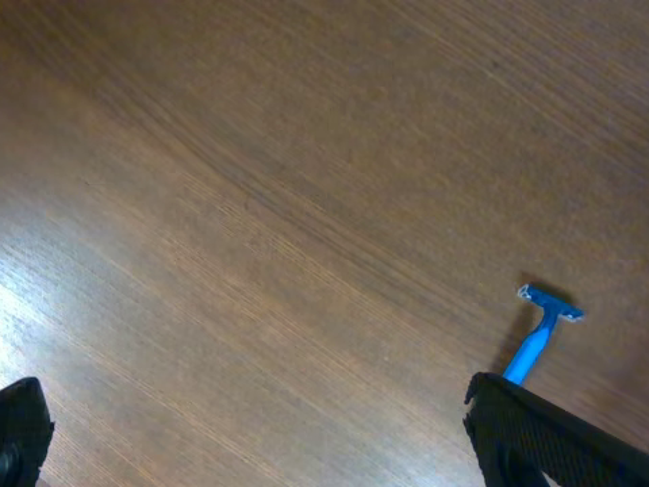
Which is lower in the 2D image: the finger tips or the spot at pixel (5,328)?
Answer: the finger tips
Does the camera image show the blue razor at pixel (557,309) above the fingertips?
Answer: yes
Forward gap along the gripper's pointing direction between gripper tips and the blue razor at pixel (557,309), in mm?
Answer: 186
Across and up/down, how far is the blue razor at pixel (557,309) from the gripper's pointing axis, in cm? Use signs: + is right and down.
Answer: (20.8, 10.4)
